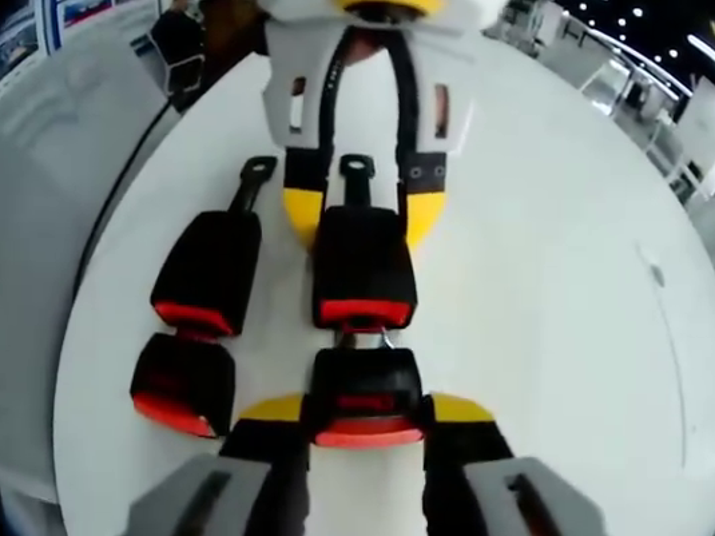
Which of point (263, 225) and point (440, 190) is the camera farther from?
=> Point (263, 225)
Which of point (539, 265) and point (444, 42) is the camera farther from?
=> Point (539, 265)
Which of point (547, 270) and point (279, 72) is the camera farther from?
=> Point (547, 270)
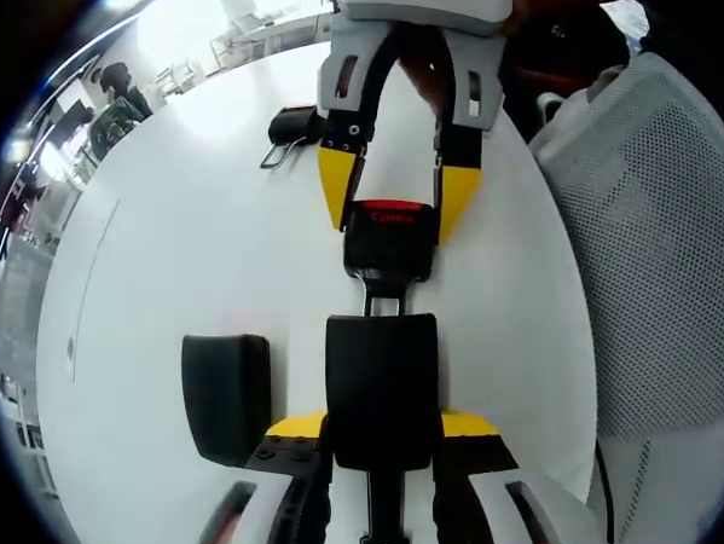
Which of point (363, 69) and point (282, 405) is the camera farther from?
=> Point (282, 405)
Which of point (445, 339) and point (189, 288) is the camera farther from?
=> Point (189, 288)
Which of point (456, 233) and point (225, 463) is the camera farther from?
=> Point (456, 233)
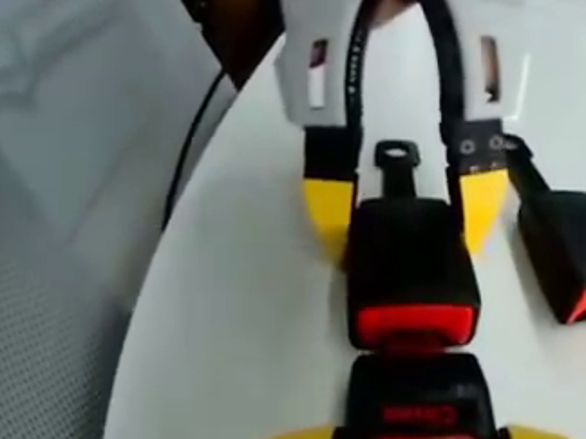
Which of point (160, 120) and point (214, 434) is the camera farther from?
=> Point (160, 120)
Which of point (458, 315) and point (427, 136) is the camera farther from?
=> Point (427, 136)
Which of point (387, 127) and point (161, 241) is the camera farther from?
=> Point (387, 127)
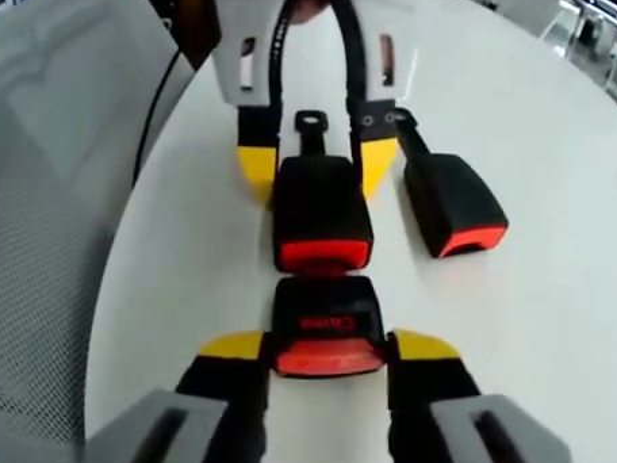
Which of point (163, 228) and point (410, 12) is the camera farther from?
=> Point (163, 228)
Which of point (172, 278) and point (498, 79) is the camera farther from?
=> Point (498, 79)
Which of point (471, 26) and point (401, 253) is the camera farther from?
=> Point (471, 26)
